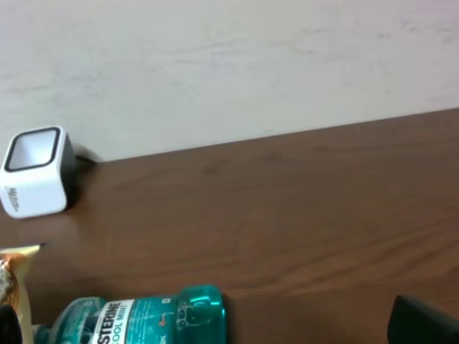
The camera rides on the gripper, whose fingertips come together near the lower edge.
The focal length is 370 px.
[request] Which one's nearer to the gripper jaws — the teal plastic mouthwash bottle seen at x=150, y=338 or the white cube-shaped scanner seen at x=37, y=173? Answer in a sentence.
[reply] For the teal plastic mouthwash bottle seen at x=150, y=338 versus the white cube-shaped scanner seen at x=37, y=173, the item nearer the tool tip is the teal plastic mouthwash bottle.
